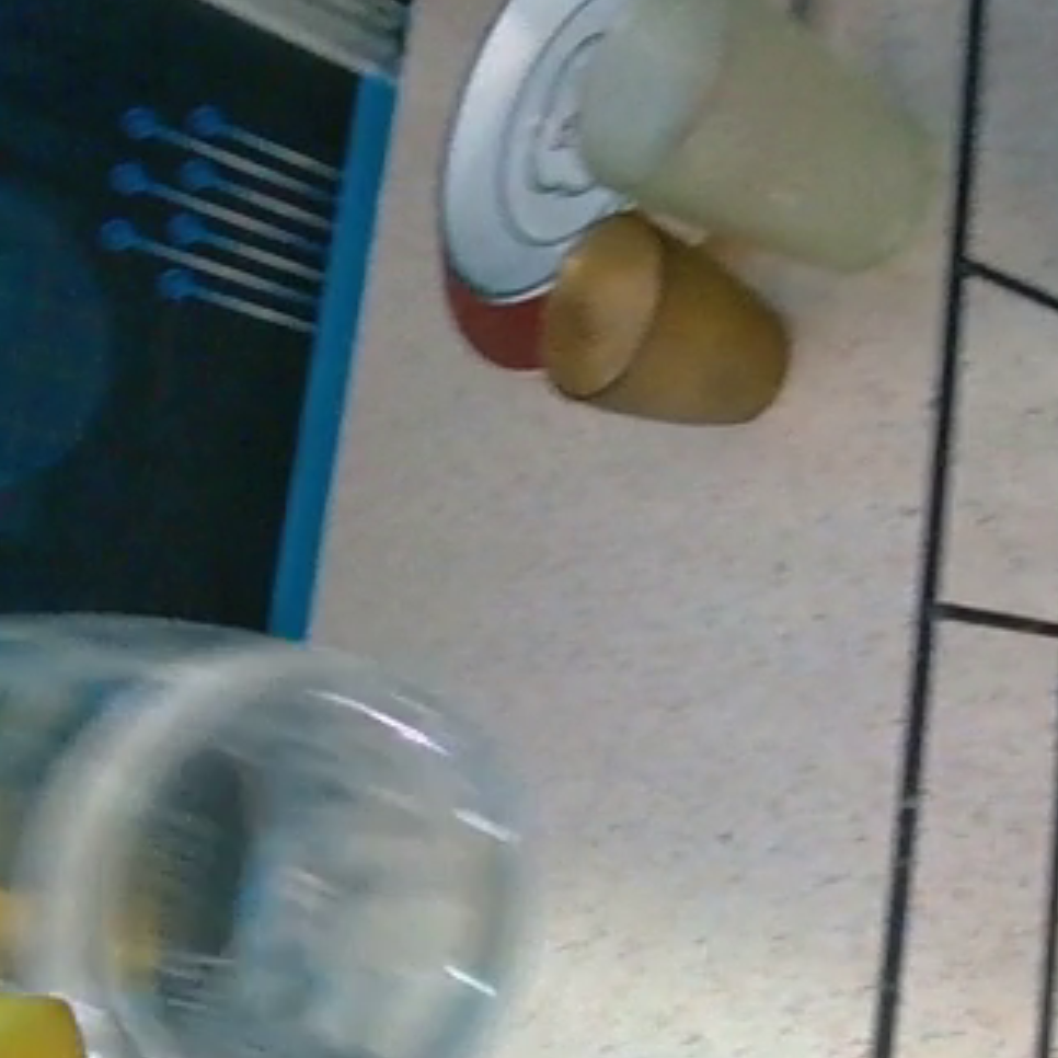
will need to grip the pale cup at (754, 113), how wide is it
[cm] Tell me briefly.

roughly 7.6cm

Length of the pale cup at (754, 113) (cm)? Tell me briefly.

Best guess, 13.0cm.

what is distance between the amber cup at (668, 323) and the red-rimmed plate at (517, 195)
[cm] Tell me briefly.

Roughly 22.3cm in a straight line.

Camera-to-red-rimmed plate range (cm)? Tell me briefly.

Estimated at 63.8cm.

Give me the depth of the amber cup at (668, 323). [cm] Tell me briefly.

About 45.7cm.

